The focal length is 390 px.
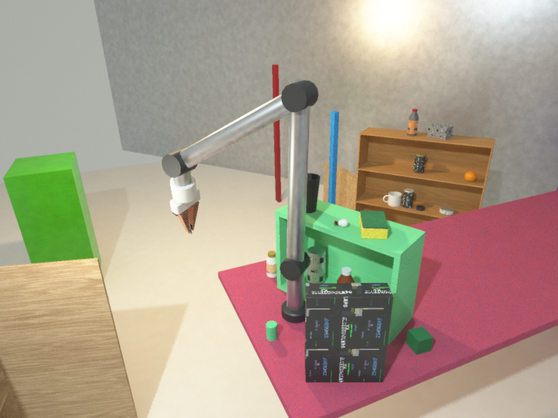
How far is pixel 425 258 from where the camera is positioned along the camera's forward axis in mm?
1551

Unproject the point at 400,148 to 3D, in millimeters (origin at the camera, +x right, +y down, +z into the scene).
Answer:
(817, -405, 2618)

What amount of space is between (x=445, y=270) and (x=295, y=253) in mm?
678

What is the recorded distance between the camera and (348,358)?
0.978 m

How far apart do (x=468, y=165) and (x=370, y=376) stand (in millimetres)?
1869

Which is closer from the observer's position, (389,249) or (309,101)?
(309,101)

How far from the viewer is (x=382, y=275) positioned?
1264 mm

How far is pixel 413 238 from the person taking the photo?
1080 mm

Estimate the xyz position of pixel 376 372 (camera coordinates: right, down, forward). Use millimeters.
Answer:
(248, 418, 996)

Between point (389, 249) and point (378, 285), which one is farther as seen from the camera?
point (389, 249)

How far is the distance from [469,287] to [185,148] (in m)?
1.074

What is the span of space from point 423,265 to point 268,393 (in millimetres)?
960

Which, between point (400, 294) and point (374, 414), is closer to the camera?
point (400, 294)

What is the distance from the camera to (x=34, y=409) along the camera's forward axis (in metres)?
1.539

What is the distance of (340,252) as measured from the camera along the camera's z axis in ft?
4.433

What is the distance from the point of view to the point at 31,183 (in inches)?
88.95

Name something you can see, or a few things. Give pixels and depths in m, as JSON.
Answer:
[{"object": "cylinder", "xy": [271, 331], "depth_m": 1.137}, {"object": "can", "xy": [316, 265], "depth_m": 1.346}, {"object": "box", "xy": [347, 331], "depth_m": 0.943}, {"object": "block", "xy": [419, 340], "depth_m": 1.077}]

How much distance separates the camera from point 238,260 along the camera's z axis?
2.944 meters
